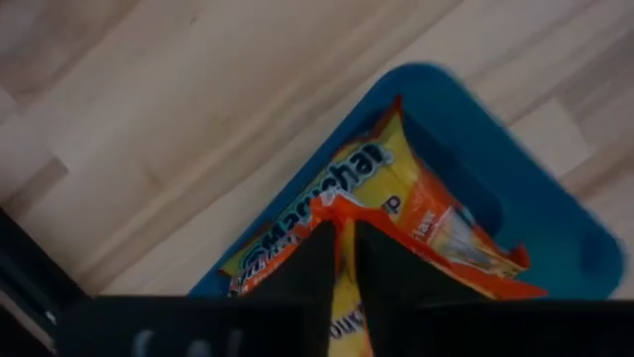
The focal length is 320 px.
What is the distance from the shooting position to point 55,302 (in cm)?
19.3

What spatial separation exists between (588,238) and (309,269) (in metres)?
0.20

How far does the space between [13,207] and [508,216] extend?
299 mm

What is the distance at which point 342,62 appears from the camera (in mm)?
174

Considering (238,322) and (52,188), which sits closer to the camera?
(238,322)

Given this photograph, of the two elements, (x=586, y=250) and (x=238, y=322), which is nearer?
(x=238, y=322)

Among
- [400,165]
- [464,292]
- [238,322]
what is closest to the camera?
[238,322]

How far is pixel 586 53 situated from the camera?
170 millimetres

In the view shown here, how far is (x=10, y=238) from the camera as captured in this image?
0.631ft

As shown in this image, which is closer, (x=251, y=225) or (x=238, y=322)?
(x=238, y=322)

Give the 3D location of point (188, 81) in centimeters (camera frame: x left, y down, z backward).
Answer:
(7.3, -5.5, -17.8)

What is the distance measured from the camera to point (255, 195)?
0.19 m

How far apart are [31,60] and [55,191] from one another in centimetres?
7.5

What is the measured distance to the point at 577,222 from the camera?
18.7 cm

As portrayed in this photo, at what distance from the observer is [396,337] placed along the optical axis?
0.215 ft

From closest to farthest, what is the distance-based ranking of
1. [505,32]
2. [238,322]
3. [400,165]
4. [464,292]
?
[238,322] → [464,292] → [400,165] → [505,32]

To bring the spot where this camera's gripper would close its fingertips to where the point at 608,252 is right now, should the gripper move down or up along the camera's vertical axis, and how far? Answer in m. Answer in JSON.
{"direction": "down", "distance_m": 0.023}

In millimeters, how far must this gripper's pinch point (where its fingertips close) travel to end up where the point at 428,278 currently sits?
46

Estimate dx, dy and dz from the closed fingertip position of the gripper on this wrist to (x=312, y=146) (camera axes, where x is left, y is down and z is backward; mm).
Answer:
(14, -39, -74)

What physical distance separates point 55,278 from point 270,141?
0.529 feet

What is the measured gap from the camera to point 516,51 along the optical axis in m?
0.17

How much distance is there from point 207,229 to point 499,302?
0.18 meters

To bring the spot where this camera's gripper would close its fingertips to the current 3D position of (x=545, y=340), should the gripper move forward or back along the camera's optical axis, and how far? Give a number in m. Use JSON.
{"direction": "back", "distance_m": 0.074}

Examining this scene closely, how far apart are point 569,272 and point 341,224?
0.572ft

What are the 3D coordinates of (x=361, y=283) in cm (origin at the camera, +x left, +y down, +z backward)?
(-1.2, 2.9, -9.1)

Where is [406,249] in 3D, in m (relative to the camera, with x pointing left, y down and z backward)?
(-0.022, 0.017, -0.080)

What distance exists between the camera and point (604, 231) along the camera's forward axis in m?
0.19
